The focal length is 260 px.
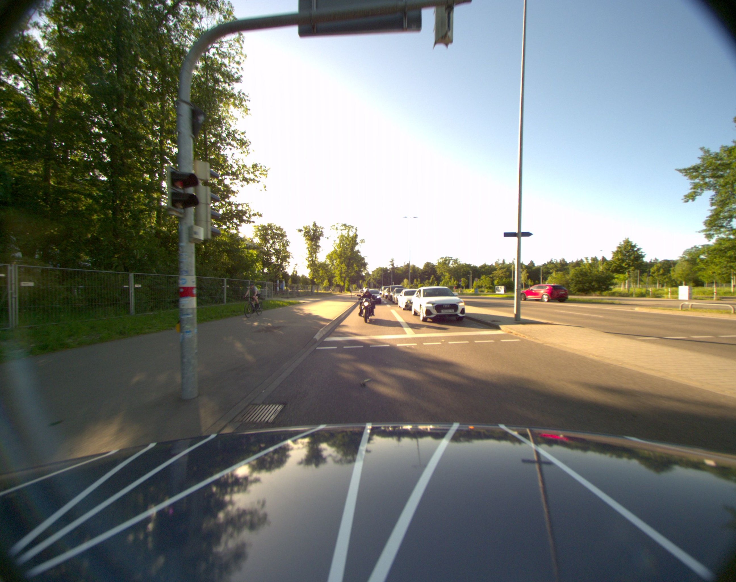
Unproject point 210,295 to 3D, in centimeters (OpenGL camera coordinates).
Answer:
(-1182, -16, -1926)

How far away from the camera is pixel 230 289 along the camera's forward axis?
21671 millimetres

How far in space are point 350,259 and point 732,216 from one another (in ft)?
217

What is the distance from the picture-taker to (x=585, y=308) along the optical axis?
54.0 feet

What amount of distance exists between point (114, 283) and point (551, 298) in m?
29.3

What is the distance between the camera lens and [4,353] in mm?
5503

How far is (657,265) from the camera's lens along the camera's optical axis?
55337 mm

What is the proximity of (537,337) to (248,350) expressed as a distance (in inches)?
322

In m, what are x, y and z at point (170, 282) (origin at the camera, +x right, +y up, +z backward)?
(-10.60, 0.59, -13.75)

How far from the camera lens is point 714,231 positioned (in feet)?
83.6

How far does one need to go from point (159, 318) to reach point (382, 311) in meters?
11.9

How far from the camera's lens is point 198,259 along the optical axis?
55.5 feet

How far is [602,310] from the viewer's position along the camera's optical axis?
15231 mm

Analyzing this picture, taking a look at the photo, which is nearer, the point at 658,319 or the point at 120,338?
the point at 120,338

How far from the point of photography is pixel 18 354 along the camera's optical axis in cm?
559

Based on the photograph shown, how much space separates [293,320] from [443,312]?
276 inches

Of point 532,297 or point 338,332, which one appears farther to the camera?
point 532,297

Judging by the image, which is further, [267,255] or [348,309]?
[267,255]

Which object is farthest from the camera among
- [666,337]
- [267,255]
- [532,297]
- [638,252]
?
[267,255]

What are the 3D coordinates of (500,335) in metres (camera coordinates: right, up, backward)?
(4.17, -1.32, -8.25)

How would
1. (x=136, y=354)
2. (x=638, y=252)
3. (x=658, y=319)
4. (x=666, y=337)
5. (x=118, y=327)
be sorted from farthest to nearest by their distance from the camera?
(x=638, y=252) > (x=658, y=319) > (x=118, y=327) > (x=666, y=337) > (x=136, y=354)

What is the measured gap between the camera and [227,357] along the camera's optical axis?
621cm

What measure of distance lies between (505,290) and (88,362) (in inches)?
2150
